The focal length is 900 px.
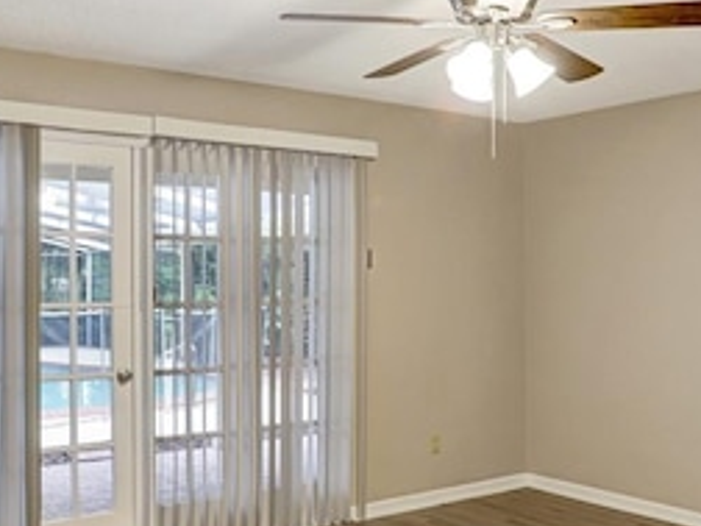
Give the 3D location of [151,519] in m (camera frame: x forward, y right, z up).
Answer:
(4.57, -1.03, -1.32)

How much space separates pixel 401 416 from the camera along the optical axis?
18.2 ft

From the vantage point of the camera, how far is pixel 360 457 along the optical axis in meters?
5.31

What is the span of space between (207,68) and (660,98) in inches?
106

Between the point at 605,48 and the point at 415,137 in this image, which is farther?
the point at 415,137

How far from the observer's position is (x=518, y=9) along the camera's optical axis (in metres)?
2.80

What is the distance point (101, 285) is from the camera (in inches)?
176

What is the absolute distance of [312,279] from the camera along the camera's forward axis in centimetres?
513

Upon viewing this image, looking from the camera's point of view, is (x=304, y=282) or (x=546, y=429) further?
(x=546, y=429)

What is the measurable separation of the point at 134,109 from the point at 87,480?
1.87m

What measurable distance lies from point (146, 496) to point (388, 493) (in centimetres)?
158

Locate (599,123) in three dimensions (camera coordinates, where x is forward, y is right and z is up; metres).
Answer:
(5.77, 1.56, 0.88)

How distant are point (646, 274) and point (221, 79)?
2.79m

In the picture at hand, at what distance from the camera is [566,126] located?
599cm

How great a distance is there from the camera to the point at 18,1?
11.4 ft

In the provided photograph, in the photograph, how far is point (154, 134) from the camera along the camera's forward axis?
4527mm

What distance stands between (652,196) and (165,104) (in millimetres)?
2924

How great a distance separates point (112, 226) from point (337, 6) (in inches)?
65.8

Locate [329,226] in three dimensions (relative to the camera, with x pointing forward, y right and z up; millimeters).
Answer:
(5202, -127, 207)

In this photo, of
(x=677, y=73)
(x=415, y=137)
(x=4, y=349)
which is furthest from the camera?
(x=415, y=137)

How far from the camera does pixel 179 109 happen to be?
184 inches

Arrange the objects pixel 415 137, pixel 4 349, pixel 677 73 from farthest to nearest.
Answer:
pixel 415 137, pixel 677 73, pixel 4 349
